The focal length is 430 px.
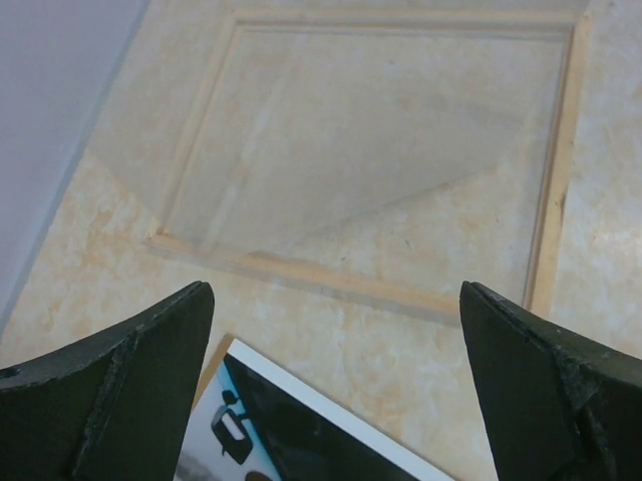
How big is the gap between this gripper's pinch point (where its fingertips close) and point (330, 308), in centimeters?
29.8

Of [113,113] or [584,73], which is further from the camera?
[113,113]

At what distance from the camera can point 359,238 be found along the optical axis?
0.455m

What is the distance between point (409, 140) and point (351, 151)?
0.065m

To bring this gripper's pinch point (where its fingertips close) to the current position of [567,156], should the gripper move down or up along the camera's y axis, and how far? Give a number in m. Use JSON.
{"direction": "up", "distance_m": 0.101}

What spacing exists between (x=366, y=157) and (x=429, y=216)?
0.325 feet

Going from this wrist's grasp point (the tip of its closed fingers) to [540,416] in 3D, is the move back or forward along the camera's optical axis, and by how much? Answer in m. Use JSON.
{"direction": "back", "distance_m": 0.057}

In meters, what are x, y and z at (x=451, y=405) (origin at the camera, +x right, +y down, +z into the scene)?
(0.118, 0.148, 0.383)

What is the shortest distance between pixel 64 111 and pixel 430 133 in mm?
501

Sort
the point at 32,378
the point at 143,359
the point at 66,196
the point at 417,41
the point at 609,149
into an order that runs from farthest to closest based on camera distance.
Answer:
the point at 66,196 > the point at 417,41 > the point at 609,149 > the point at 143,359 > the point at 32,378

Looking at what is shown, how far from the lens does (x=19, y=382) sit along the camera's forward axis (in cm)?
6.8

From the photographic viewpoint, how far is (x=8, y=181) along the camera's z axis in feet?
1.847

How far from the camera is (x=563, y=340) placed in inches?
3.69

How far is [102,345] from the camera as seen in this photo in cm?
9.2

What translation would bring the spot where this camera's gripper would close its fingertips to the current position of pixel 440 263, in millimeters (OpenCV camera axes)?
(113, 3, 273)

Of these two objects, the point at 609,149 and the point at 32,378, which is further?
the point at 609,149

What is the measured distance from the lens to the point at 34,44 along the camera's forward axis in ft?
1.831

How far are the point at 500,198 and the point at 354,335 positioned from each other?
19.7 cm

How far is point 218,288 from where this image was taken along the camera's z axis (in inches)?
19.21

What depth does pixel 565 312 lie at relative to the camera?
376 mm

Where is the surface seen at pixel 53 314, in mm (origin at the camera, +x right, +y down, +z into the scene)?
(-333, 92, 549)

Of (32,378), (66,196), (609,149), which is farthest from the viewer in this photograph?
(66,196)

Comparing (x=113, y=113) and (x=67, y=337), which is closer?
(x=67, y=337)

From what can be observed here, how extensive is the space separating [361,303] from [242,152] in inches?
9.40

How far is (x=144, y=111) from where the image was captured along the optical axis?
23.73 inches

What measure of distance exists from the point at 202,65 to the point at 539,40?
422mm

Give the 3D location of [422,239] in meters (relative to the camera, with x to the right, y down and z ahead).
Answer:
(0.103, 0.000, 0.434)
